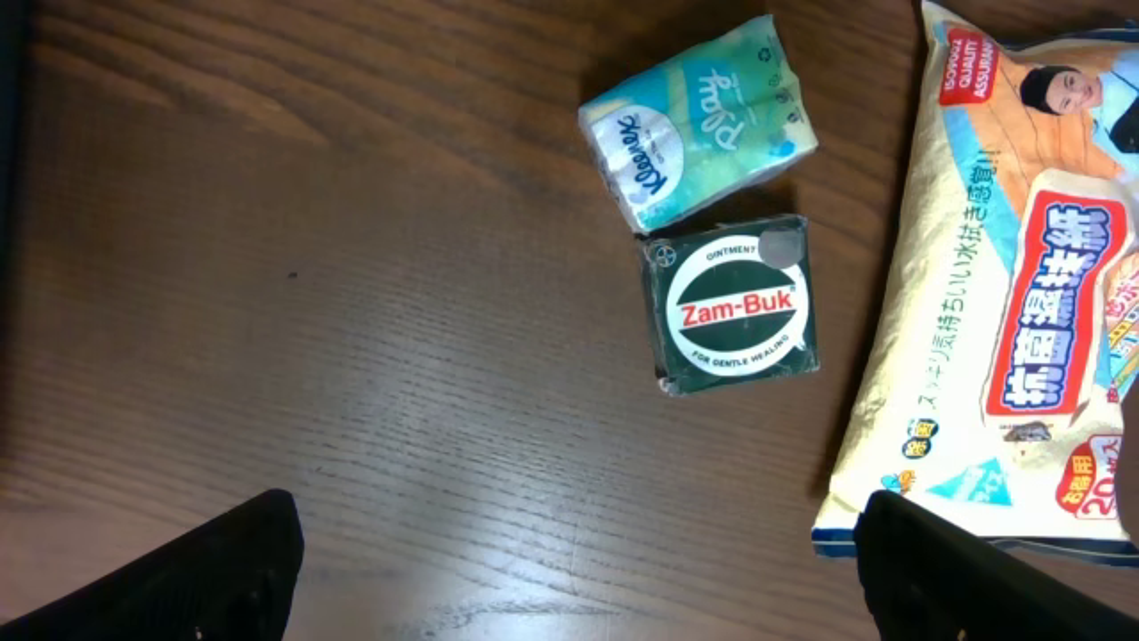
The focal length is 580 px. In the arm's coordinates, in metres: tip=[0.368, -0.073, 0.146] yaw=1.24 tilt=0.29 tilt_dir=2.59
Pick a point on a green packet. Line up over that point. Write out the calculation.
Green packet: at (698, 127)
Where the gripper would land: (548, 337)
Gap right in the picture ≈ 0.051 m
Gap up in the picture ≈ 0.083 m
Picture right, in the arm's axes = (cos(yaw), sin(yaw)) = (cos(1.24), sin(1.24)) = (0.325, 0.946)
Picture up, in the arm's axes = (-sin(yaw), cos(yaw)) = (-0.946, 0.325)
Move = gap right × picture right + gap up × picture up = 0.051 × (0.325, 0.946) + 0.083 × (-0.946, 0.325) = (-0.062, 0.075) m
Goal = tip + move = (0.368, -0.073) + (-0.062, 0.075) = (0.306, 0.002) m
Distance to move = √((-0.062)² + 0.075²) = 0.097 m
Lined up before moving (within 0.02 m)? 0.097 ≥ 0.02, so no
